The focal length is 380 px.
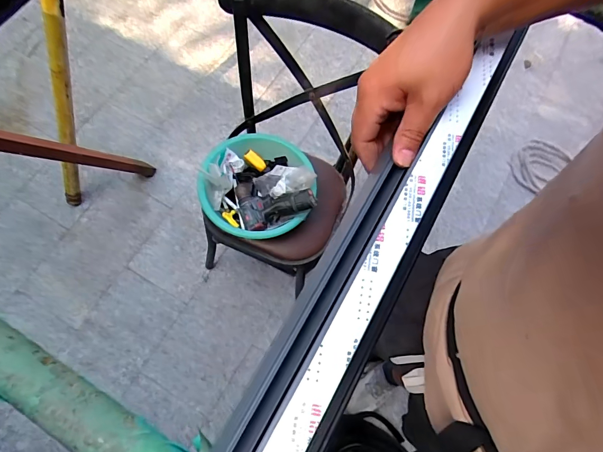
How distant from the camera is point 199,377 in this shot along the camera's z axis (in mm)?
1364

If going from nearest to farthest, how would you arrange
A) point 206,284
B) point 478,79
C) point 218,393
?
point 478,79, point 218,393, point 206,284

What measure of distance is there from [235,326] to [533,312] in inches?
49.89

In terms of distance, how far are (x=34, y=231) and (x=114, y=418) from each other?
1.580 m

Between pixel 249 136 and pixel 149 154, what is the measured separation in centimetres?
89.3

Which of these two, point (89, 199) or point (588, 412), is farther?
point (89, 199)

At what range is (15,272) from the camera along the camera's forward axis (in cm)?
148.4

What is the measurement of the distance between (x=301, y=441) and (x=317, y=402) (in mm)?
28

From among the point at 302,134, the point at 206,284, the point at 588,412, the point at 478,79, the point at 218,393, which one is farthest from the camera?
the point at 302,134

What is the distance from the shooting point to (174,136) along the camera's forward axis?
186.2 cm

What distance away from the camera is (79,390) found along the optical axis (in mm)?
337

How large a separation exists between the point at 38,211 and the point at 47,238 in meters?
0.155

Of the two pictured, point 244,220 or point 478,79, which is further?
point 244,220

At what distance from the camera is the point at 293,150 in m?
1.132

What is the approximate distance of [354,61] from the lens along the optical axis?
2.266m

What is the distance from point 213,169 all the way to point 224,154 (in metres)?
0.089

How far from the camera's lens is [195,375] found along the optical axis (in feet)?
4.484

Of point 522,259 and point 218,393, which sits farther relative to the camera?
point 218,393

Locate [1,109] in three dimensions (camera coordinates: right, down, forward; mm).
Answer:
(-1515, -586, 1837)

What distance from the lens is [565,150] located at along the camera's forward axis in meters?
1.987

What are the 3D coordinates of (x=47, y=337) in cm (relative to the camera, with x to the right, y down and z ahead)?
(-98.3, 43.2, 138.5)

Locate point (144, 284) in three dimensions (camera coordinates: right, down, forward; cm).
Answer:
(-65.0, 24.1, 150.8)

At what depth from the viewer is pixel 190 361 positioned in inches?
54.34
